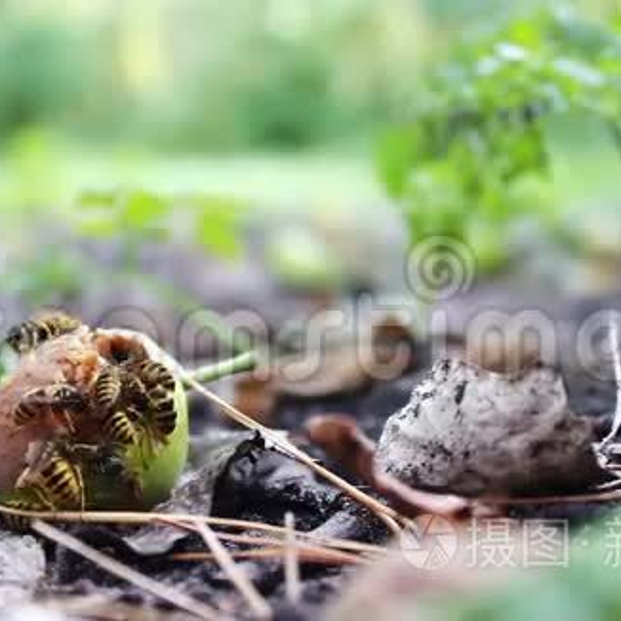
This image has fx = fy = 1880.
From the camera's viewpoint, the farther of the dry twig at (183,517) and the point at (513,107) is the point at (513,107).
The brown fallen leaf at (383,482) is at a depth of 34cm.
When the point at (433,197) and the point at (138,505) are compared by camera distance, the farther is the point at (433,197).
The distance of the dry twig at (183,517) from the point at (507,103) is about 17cm.
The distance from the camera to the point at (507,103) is 47cm.
